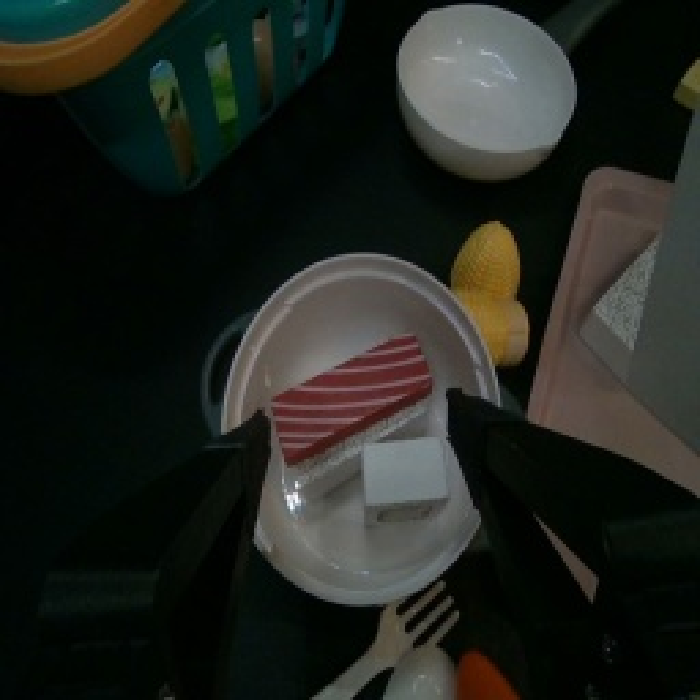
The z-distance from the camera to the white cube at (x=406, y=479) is 178 millimetres.
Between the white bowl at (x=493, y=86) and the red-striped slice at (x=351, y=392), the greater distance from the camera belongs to the white bowl.
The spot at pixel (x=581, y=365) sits 226 millimetres from the camera.
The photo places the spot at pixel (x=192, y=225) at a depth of 271 millimetres.
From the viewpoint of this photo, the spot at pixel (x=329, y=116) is 300 millimetres away.
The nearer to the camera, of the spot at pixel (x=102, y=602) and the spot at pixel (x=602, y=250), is the spot at pixel (x=102, y=602).
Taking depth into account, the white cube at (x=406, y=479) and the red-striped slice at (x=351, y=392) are 39 millimetres apart.
